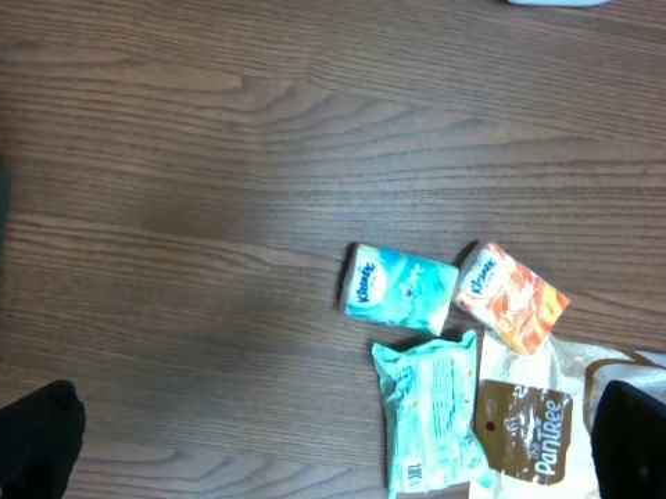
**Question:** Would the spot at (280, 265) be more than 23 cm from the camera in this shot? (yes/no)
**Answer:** yes

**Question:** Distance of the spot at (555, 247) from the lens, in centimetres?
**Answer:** 36.3 cm

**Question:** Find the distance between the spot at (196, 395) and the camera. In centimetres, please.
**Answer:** 33.5 cm

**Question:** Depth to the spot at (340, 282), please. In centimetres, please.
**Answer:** 34.4 cm

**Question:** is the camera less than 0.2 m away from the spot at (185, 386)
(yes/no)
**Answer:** no

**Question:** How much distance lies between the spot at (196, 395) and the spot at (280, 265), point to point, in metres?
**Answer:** 0.118 m

